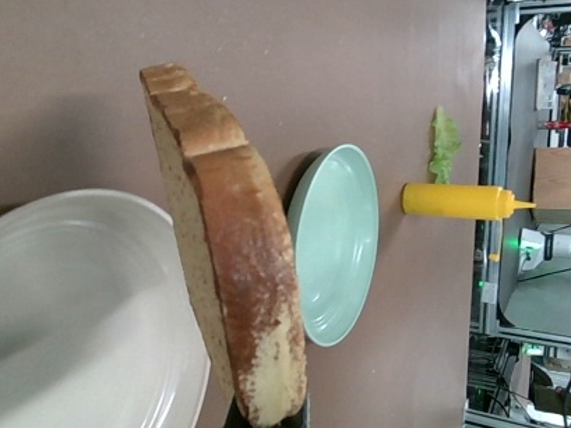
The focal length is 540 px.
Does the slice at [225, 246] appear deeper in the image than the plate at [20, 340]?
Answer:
No.
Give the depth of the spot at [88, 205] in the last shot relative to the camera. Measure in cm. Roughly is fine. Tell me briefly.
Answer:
I'd say 27 centimetres.
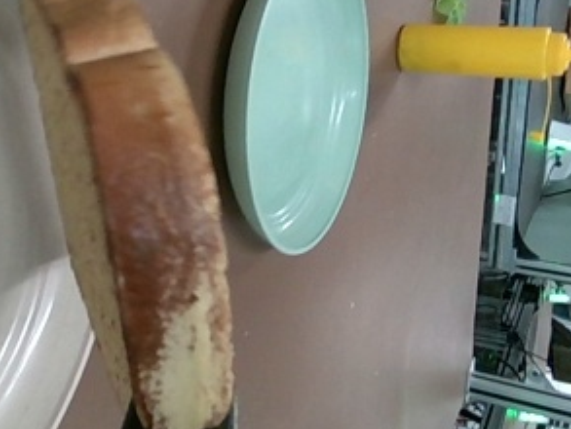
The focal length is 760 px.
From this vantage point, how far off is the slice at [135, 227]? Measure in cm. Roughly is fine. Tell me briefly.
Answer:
11 centimetres, roughly.
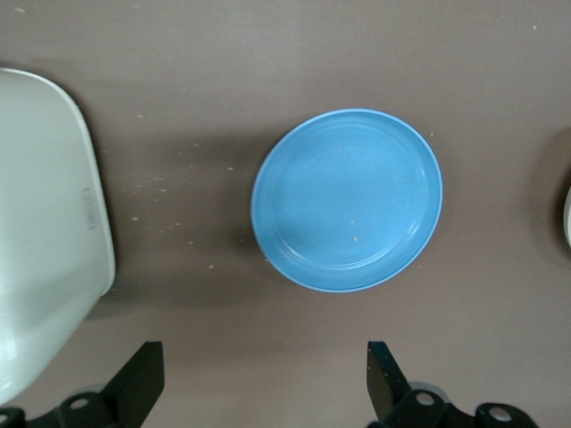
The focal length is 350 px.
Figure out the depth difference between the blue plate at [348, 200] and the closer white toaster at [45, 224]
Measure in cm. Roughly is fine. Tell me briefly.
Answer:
Estimated 13 centimetres.
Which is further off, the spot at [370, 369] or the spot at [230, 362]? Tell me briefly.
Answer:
It's the spot at [230, 362].
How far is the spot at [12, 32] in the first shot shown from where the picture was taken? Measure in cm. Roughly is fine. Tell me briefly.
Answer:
It's roughly 25 centimetres from the lens.
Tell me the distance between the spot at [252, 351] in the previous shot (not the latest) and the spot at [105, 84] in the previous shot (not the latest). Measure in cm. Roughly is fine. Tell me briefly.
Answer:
They're about 41 centimetres apart.
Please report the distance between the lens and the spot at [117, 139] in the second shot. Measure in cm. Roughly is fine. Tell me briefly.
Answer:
About 11 centimetres.
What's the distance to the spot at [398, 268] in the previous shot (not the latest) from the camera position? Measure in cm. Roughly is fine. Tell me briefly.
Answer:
Its depth is about 87 centimetres.
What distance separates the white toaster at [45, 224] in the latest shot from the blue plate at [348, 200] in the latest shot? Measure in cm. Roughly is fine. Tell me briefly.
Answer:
Just about 27 centimetres.
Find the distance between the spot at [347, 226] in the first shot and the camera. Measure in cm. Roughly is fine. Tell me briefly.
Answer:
Maybe 60 centimetres.
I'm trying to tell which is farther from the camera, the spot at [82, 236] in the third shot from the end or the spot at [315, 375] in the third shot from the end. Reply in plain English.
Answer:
The spot at [315, 375] in the third shot from the end, I'd say.
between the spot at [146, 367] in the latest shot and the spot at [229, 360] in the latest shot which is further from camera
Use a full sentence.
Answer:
The spot at [229, 360] in the latest shot is the more distant one.
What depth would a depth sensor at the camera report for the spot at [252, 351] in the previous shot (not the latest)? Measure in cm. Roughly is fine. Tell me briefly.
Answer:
Somewhere near 52 centimetres.
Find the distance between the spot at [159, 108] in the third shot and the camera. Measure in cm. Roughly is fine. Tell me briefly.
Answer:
About 33 centimetres from the camera.
